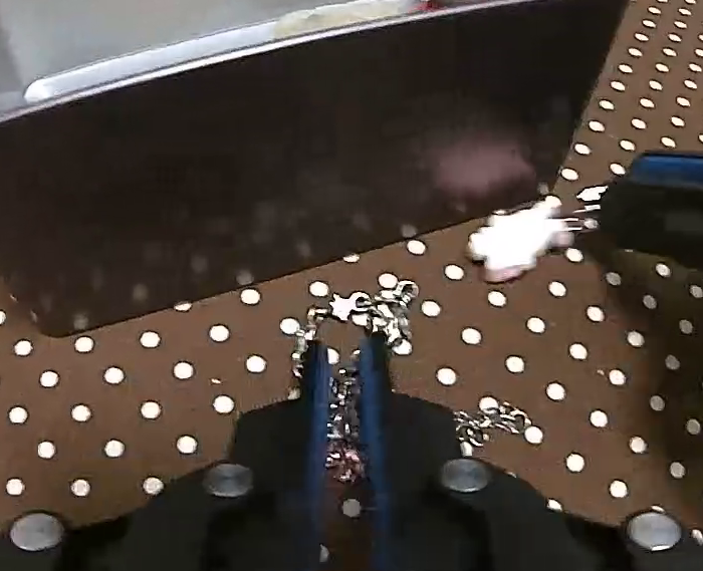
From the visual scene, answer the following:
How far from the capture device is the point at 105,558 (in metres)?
0.07

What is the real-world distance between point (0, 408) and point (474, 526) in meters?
0.11

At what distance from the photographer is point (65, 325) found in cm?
13.2

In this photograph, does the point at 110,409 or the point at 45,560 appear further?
the point at 110,409

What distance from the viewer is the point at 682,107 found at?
0.18 metres

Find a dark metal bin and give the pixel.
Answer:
(244, 121)

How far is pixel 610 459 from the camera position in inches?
4.95

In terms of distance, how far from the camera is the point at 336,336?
0.457 feet

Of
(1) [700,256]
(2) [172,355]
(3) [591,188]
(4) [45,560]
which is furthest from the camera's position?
(3) [591,188]

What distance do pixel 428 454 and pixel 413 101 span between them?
62 mm

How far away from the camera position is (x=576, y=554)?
0.07 meters

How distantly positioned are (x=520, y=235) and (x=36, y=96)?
5.86 inches

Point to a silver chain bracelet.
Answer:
(358, 312)

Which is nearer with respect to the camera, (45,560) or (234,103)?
(45,560)

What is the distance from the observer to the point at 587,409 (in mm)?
132

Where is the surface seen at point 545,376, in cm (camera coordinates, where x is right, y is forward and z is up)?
(4.4, 13.5, -2.2)

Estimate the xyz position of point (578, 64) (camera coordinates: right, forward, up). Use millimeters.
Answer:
(48, 116, 45)

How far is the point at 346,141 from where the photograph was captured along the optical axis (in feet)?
0.37

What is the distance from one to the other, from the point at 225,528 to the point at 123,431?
6.2cm
